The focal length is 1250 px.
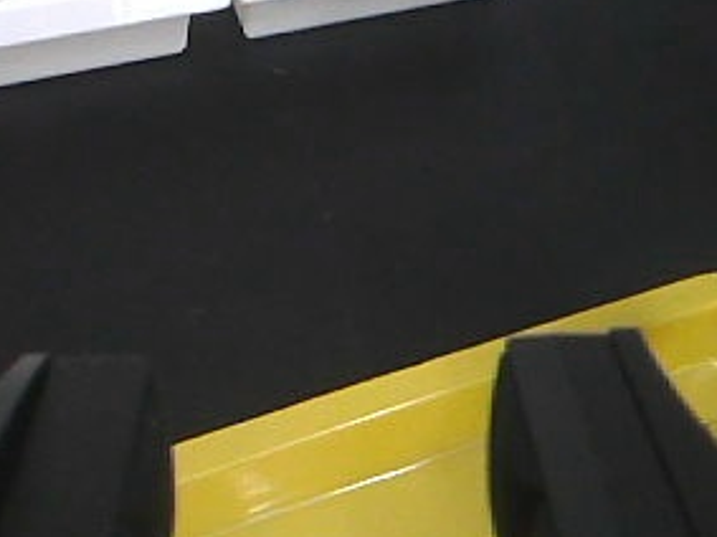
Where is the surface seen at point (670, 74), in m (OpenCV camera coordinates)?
(0.149, -0.092, 0.593)

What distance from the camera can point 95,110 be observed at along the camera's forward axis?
54.0 cm

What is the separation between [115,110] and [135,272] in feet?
0.27

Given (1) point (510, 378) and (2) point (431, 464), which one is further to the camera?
(2) point (431, 464)

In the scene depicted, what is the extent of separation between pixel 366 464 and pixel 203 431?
0.06 m

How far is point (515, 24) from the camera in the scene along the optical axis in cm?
59.8

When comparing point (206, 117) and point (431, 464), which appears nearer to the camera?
point (431, 464)

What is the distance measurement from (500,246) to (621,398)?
423 millimetres

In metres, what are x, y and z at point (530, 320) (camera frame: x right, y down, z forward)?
(0.070, 0.021, 0.513)

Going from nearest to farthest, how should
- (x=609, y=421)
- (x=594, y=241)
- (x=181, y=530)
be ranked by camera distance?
(x=609, y=421) < (x=181, y=530) < (x=594, y=241)

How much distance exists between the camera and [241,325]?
0.50 metres

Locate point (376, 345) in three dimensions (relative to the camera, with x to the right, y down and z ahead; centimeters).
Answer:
(0.7, 3.0, 49.8)

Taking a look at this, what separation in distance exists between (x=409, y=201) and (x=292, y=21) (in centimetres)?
10.5

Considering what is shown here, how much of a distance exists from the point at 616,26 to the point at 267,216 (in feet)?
0.68

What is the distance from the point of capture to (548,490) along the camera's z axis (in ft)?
0.32

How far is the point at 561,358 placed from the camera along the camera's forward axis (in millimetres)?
114

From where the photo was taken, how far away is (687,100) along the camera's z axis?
0.58 metres

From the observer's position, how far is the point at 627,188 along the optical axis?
554 mm

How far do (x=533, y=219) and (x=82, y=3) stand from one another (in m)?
0.21

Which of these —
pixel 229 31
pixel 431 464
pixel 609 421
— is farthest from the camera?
pixel 229 31

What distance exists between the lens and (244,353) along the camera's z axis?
0.49 meters

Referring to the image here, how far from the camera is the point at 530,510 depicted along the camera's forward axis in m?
0.10

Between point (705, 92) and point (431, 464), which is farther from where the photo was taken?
point (705, 92)
